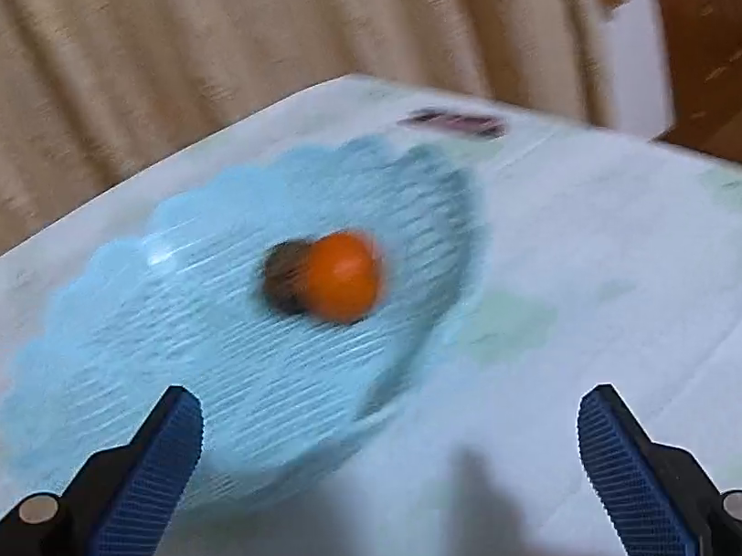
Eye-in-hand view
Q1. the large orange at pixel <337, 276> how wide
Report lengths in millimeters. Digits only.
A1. 33

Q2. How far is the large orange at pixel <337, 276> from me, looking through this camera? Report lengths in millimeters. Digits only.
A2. 228

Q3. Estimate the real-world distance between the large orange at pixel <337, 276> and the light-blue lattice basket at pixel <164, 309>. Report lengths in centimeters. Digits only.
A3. 11.1

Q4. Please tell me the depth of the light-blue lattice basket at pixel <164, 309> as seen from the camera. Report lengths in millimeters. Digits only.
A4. 279

